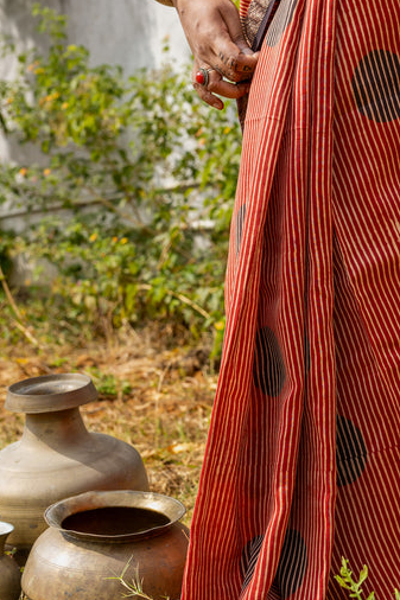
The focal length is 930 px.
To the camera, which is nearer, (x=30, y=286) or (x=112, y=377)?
(x=112, y=377)

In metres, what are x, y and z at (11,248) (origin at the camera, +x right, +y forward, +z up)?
(-1.12, 5.62, 0.31)

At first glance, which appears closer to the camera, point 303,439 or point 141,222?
point 303,439

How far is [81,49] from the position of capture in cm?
472

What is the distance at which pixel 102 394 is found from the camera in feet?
12.8

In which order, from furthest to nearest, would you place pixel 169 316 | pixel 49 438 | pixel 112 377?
1. pixel 169 316
2. pixel 112 377
3. pixel 49 438

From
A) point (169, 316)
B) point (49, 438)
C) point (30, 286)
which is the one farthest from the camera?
point (30, 286)

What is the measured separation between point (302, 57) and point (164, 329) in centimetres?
322

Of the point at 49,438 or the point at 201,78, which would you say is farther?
the point at 49,438

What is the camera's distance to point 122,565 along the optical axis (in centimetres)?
173

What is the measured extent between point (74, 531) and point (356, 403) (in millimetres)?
623

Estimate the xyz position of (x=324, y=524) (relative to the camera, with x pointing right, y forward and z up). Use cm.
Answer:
(20, 147, -36)

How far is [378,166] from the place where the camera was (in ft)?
4.90

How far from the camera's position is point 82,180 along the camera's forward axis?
17.3 ft

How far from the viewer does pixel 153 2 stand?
196 inches

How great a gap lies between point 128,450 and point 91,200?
3.18 metres

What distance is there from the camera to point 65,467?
2.09 meters

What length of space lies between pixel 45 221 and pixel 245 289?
3.77 metres

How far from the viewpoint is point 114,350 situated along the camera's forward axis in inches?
178

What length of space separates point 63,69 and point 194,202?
1005mm

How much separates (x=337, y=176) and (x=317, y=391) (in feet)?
1.16

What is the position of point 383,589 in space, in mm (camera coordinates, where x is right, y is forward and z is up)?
(300, 1503, -474)

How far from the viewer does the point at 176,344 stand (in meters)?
4.60
